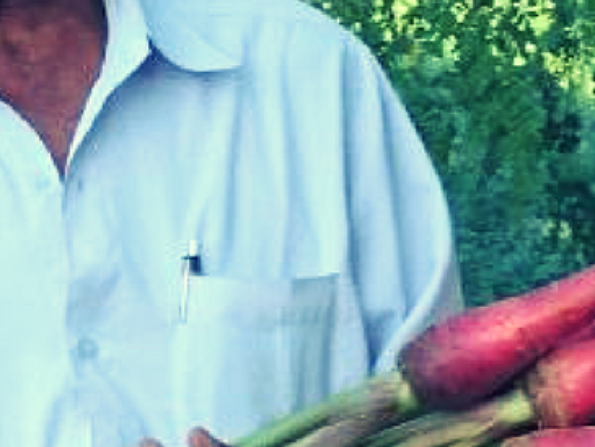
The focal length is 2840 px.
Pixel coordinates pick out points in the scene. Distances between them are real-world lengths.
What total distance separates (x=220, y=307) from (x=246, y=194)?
0.36 ft

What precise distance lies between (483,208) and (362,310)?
7085mm

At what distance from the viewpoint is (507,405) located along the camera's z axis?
7.63ft

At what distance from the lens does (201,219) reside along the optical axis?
2.41 metres

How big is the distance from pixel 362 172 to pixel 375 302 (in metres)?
0.11

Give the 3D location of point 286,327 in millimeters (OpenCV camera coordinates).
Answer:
(-10, 87, 2393)

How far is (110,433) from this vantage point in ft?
7.76

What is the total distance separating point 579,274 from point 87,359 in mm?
413

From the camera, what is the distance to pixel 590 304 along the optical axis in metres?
2.32

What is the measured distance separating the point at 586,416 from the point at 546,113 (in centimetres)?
253

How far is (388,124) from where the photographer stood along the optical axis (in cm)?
251

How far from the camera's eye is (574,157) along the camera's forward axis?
511 centimetres

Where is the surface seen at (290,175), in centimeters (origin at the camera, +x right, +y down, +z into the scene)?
(-1, -4, 244)

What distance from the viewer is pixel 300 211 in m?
2.45

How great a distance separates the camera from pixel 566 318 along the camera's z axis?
7.56 feet

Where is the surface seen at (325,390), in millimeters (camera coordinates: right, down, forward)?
(24, 143, 2445)

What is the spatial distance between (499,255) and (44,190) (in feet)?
21.2

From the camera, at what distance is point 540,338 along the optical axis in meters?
2.30
